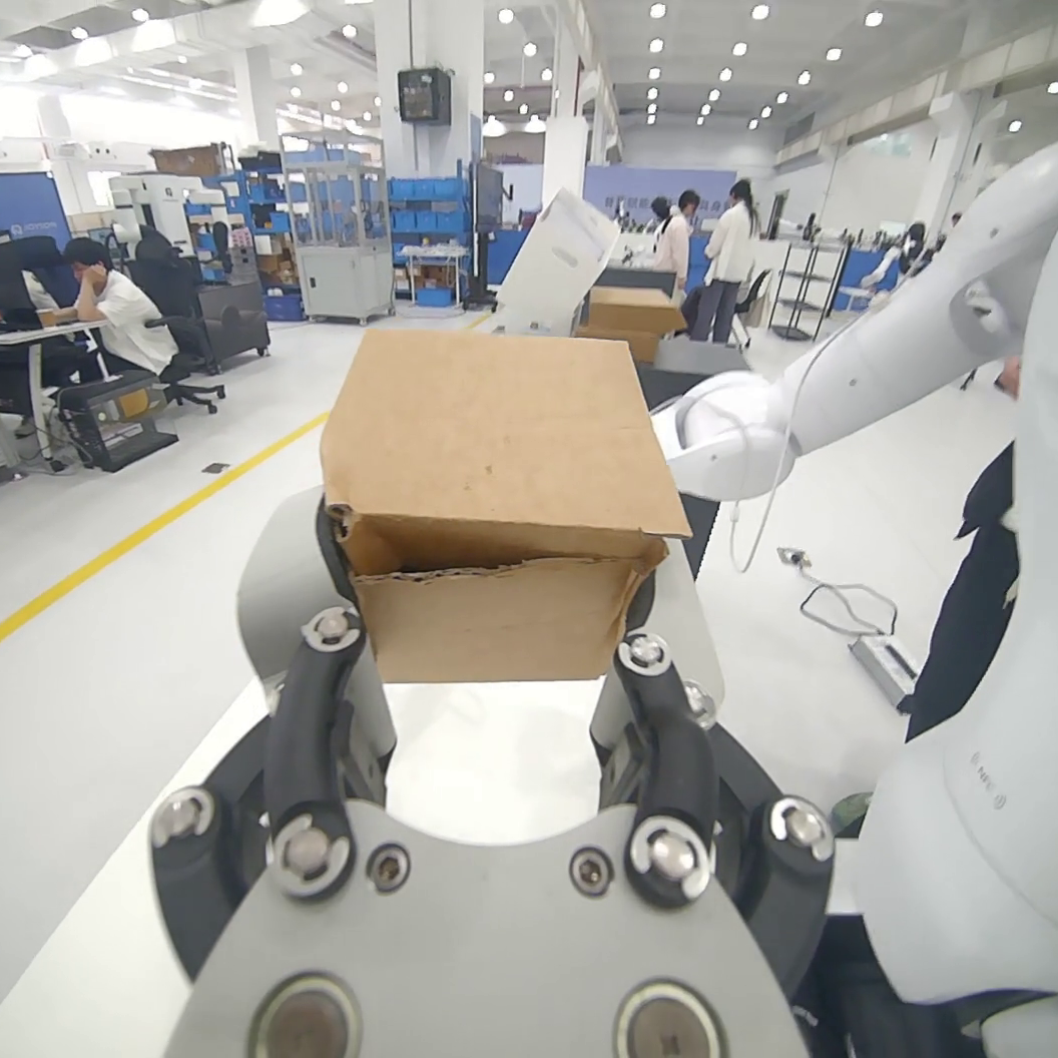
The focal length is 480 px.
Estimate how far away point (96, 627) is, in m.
1.627
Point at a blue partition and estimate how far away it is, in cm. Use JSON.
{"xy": [16, 204], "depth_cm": 415.4}
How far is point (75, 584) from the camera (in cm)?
180.7
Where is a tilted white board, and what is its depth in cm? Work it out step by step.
Position in the image: (566, 250)
Edges: (517, 253), (589, 289)
Span in pixels = √((589 - 517)² + (289 - 253)²) = 80 px
Physical span ≈ 20.0 cm
Depth = focal length · physical span / span in pixels = 480 · 20.0 / 80 = 120.0 cm
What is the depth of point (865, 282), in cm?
533.2
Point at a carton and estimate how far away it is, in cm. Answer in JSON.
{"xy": [496, 452], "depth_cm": 10.7}
